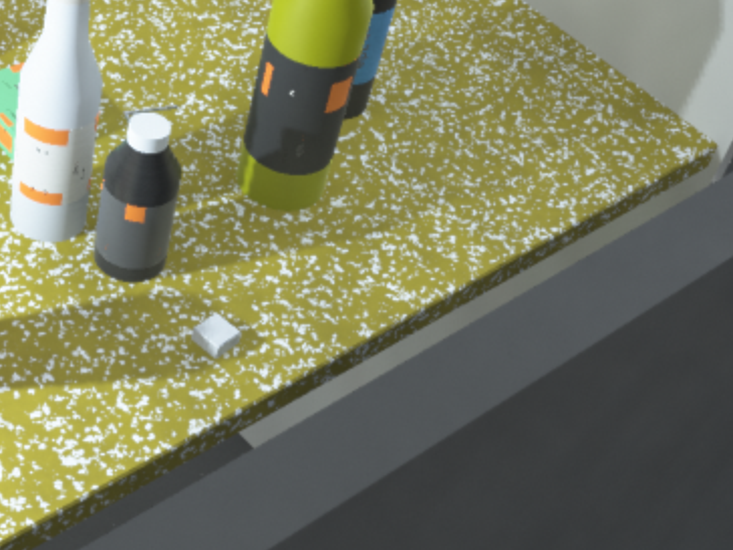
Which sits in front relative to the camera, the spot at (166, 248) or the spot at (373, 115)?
spot at (166, 248)

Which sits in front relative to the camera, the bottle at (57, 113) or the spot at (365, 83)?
bottle at (57, 113)

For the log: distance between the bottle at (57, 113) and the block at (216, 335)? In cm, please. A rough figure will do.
20

